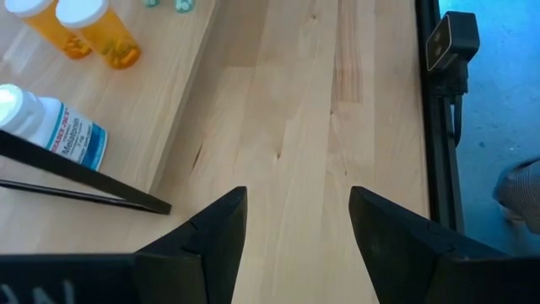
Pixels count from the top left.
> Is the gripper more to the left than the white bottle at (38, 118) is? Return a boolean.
false
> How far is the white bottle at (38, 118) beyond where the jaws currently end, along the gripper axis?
approx. 0.094 m
